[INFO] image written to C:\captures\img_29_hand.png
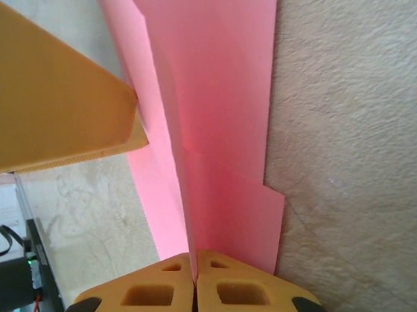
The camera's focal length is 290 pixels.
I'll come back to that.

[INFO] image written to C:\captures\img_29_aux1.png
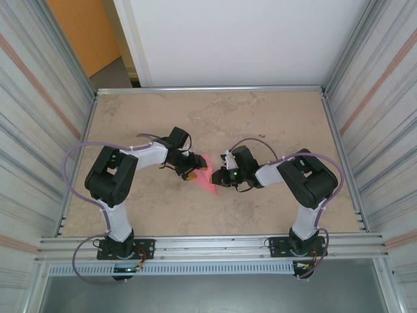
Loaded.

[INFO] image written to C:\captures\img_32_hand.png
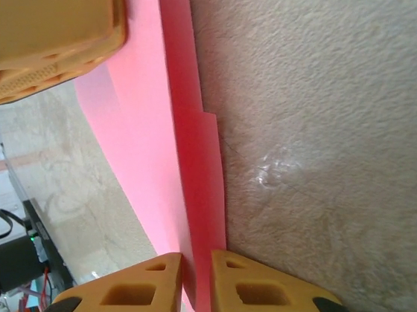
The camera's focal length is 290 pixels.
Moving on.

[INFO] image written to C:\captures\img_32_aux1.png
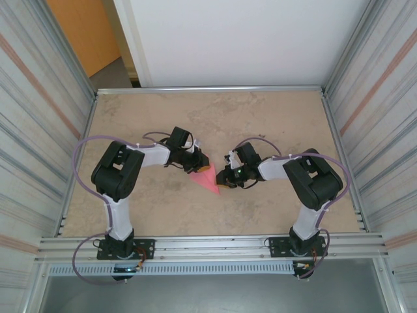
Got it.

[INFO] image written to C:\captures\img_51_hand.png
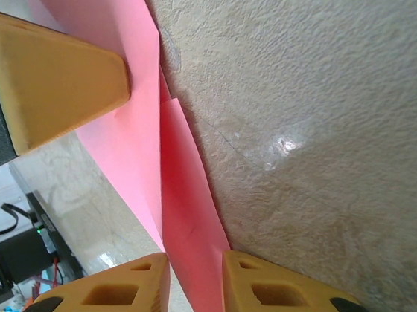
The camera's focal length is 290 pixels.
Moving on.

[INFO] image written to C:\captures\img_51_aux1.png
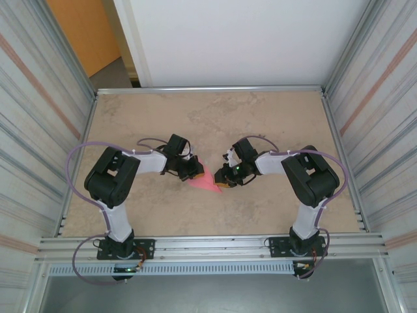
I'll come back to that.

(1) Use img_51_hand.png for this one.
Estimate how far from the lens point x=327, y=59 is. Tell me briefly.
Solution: About 5.1 cm.
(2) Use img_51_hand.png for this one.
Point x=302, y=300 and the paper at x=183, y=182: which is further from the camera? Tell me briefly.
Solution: I'd go with the paper at x=183, y=182.
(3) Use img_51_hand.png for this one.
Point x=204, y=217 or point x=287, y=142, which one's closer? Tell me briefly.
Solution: It's point x=287, y=142.
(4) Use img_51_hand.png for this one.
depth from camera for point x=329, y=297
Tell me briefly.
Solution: Its depth is about 6.4 cm.
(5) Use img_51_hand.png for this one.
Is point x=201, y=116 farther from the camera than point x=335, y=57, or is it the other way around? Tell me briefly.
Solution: The farther one is point x=201, y=116.
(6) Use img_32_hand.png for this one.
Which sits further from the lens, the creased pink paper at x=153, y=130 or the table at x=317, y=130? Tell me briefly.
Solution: The creased pink paper is further.
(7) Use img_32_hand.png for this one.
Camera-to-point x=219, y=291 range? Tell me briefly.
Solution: Looks like 6.7 cm.
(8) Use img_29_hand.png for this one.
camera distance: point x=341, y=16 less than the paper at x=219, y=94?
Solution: Yes
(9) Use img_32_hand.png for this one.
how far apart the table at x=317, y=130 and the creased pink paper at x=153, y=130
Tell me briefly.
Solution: Estimated: 5.2 cm.
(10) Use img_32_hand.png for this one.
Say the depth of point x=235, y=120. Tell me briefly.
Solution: Close to 7.4 cm.
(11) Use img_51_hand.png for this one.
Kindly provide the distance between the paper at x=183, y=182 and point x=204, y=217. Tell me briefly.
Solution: That's roughly 1.3 cm.
